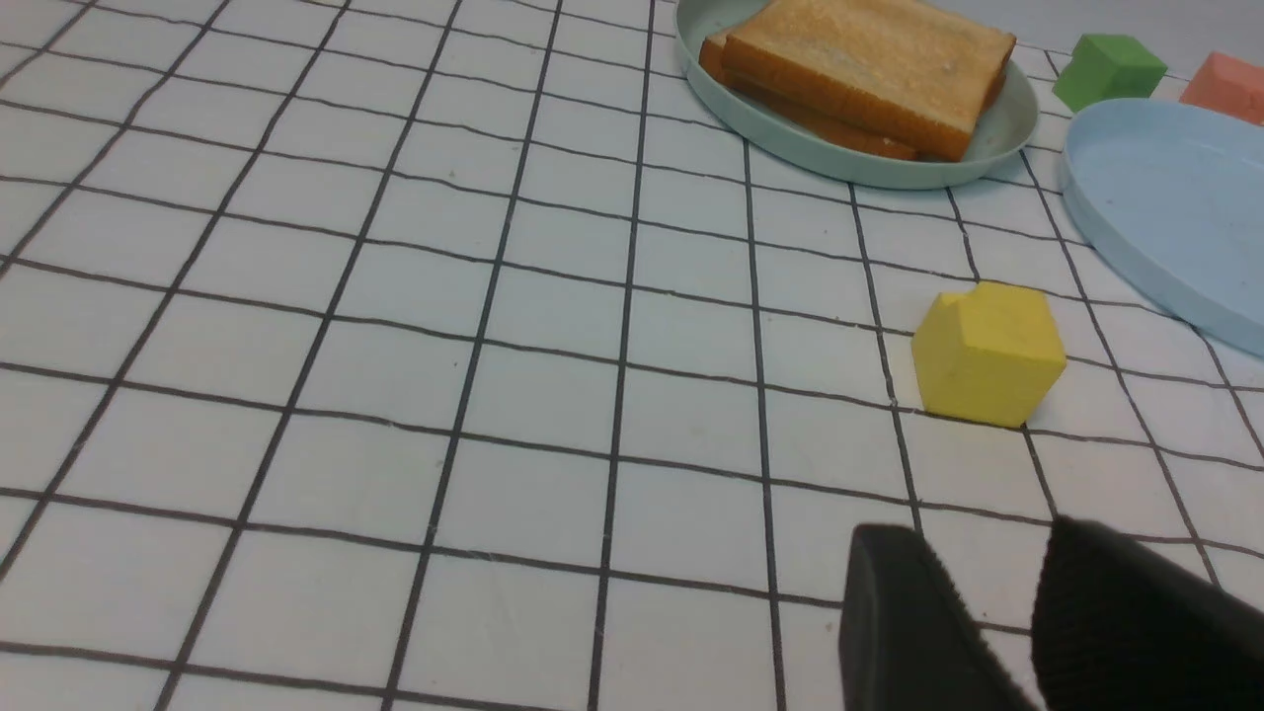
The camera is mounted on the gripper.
the yellow block grip opening (centimeters): 5.3
depth reading for the yellow block (centimeters): 28.9
